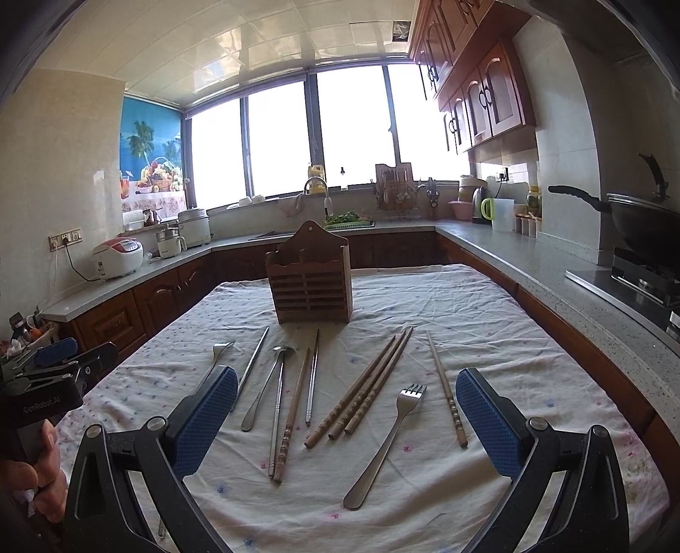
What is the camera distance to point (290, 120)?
1923 mm

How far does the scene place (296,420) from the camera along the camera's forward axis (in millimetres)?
259

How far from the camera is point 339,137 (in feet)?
6.343

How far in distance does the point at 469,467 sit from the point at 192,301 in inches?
62.73

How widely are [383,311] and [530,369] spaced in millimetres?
297

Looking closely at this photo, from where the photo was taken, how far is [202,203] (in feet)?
7.365

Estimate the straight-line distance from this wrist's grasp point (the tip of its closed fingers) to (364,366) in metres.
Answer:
0.229

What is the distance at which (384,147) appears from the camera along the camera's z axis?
1915 millimetres

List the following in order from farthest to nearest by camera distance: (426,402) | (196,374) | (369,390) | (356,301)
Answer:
(356,301) > (196,374) > (369,390) > (426,402)

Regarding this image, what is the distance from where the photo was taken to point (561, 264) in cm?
50.5

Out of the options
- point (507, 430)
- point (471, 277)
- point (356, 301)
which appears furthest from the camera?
point (471, 277)

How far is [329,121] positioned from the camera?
1.895 m

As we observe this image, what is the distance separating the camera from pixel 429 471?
0.178 m

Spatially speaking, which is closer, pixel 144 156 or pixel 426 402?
pixel 426 402

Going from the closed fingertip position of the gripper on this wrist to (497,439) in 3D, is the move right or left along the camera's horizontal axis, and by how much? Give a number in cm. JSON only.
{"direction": "right", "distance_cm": 4.9}

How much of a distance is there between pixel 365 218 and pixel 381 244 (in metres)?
0.449

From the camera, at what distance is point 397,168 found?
5.403ft

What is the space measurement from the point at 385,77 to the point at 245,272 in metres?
1.992

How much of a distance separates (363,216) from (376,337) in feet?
5.172

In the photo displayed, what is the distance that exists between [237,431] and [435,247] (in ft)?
4.544

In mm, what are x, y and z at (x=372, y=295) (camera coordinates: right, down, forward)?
(61, 8, 599)

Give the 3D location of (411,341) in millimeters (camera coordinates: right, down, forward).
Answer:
(102, 76, 392)

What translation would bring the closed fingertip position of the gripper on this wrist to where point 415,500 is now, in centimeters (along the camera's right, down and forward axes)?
(5.3, 12.7, 2.3)

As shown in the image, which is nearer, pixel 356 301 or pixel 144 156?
pixel 356 301

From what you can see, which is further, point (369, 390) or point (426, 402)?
point (369, 390)

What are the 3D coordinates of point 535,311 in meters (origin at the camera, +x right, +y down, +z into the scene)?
(0.387, 0.040, 0.432)

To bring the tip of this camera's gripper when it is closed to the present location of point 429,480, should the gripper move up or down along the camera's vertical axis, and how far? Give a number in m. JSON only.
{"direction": "down", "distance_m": 0.119}
